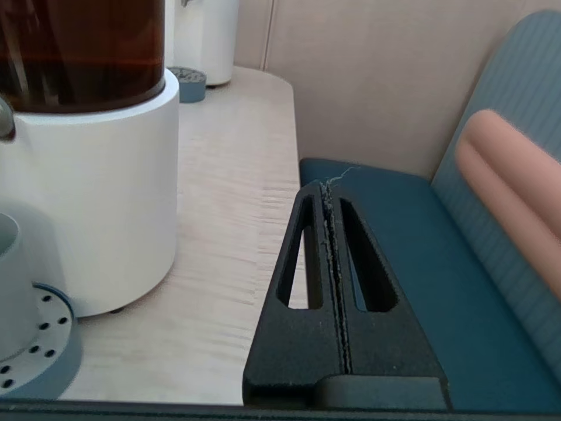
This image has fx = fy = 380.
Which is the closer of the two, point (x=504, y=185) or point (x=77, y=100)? Point (x=77, y=100)
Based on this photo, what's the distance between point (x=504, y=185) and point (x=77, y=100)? About 107.5 cm
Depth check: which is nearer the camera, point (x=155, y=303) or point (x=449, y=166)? Point (x=155, y=303)
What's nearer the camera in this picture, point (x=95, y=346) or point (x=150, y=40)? Point (x=150, y=40)
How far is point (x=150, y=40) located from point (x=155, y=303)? About 27.5 cm
